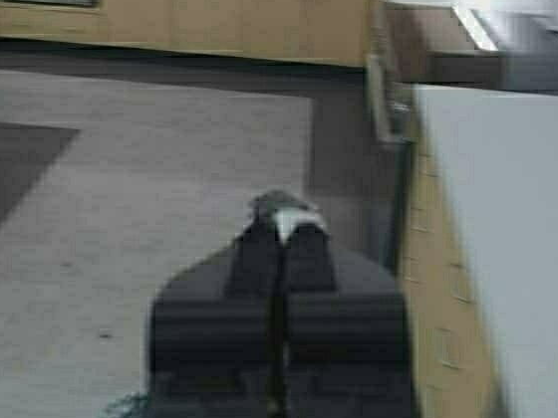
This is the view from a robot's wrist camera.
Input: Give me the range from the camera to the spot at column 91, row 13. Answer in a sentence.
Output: The distance between the camera and the spot at column 91, row 13 comes out to 11.0 ft.
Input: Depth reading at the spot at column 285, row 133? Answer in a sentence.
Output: From the lens, the spot at column 285, row 133 is about 9.5 ft away.
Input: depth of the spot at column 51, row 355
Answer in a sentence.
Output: The range from the camera to the spot at column 51, row 355 is 5.7 ft.
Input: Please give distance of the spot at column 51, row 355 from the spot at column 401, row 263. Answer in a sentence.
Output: In the real scene, the spot at column 51, row 355 and the spot at column 401, row 263 are separated by 3.2 ft, point to point.
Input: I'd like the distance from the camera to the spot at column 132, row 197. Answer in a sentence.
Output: From the lens, the spot at column 132, row 197 is about 7.9 ft away.
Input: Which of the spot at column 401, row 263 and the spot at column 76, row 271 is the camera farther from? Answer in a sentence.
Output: Between the spot at column 401, row 263 and the spot at column 76, row 271, the greater distance from the camera belongs to the spot at column 76, row 271.
